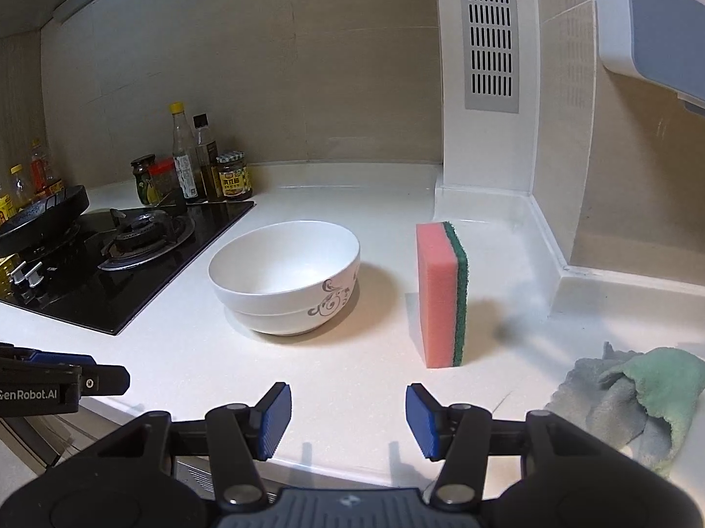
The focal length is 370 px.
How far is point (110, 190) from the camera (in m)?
0.892
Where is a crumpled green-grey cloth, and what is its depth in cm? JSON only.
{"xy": [638, 403], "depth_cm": 23.2}
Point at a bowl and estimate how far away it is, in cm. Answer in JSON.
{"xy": [286, 275], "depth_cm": 45.3}
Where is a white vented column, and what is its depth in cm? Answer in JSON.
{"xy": [489, 114], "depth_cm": 48.0}
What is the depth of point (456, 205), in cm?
57.4
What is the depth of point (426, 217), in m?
0.595
